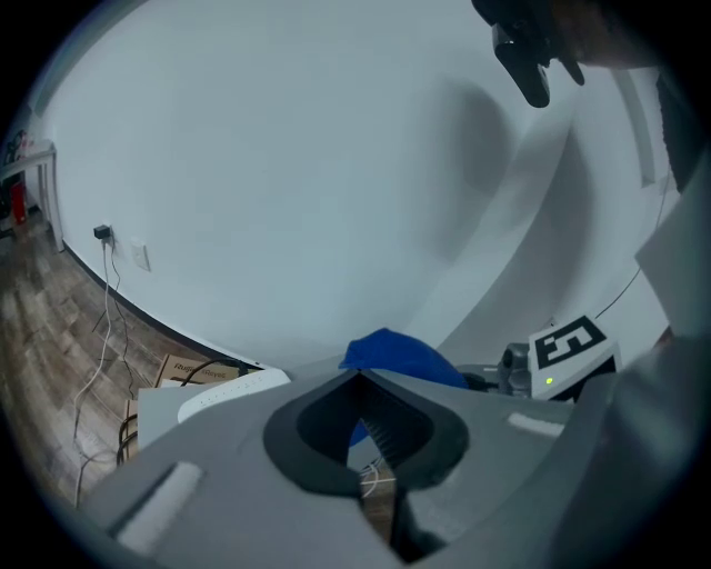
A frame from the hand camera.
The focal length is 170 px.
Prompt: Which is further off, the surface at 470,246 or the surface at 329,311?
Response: surface at 329,311

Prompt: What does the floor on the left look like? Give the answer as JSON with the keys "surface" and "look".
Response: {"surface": "floor", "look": "wood planks"}

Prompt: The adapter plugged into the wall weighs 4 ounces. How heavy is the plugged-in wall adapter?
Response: 4 ounces

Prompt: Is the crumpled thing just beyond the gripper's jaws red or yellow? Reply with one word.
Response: Blue

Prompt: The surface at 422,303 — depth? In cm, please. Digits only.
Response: 37.9

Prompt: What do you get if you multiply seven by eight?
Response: Seven multiplied by eight is 56.

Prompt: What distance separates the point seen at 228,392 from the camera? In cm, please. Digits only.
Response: 17.7

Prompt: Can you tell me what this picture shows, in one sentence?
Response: A fisheye view over a gripper's dark jaws shows a blue item, a device with a black-and-white marker, a pale wall with a plugged-in adapter, and a wood-look floor with cables.

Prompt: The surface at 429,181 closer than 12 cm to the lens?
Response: Nope

